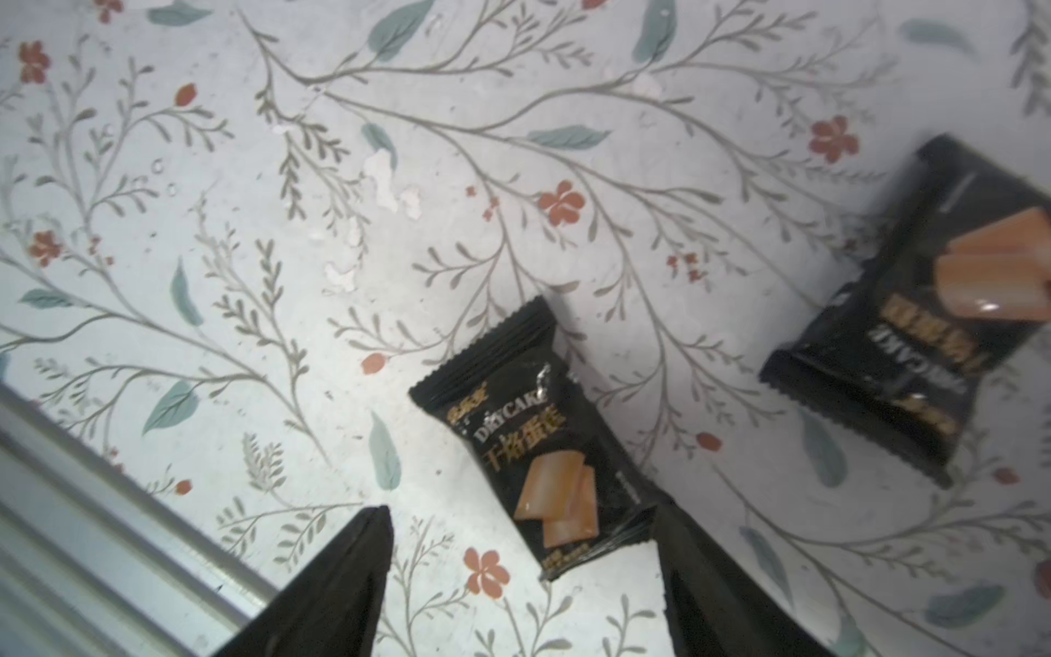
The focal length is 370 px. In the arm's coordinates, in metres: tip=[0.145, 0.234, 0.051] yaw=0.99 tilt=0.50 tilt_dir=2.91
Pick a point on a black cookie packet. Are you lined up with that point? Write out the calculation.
Black cookie packet: pixel (578, 498)
Where the gripper would land: (535, 492)
Offset right in the image ≈ 0.013 m
Offset up in the image ≈ -0.001 m
Image right, in the arm's axes = (cos(yaw), sin(yaw)) = (cos(0.99), sin(0.99)) = (0.549, 0.836)
Image up, in the arm's axes = (-sin(yaw), cos(yaw)) = (-0.836, 0.549)
Move = offset right * image right + offset up * image up = 0.013 * (0.549, 0.836) + (-0.001) * (-0.836, 0.549) = (0.008, 0.010) m
Goal = tip + move = (0.145, 0.234) + (0.008, 0.010) = (0.153, 0.244) m
Length of the move = sqrt(0.008^2 + 0.010^2) = 0.013 m
Lined up (within 0.02 m)? 0.013 < 0.02, so yes
